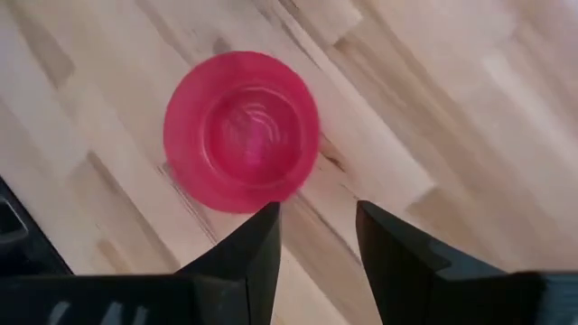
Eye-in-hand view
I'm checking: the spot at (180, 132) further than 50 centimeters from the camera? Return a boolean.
false
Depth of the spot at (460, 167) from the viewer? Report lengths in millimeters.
237 millimeters
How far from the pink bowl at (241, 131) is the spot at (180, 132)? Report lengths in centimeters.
5.5 centimeters
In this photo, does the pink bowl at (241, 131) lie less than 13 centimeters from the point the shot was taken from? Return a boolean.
false
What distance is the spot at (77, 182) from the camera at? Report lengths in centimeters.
28.2 centimeters
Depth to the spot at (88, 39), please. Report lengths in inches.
10.9 inches
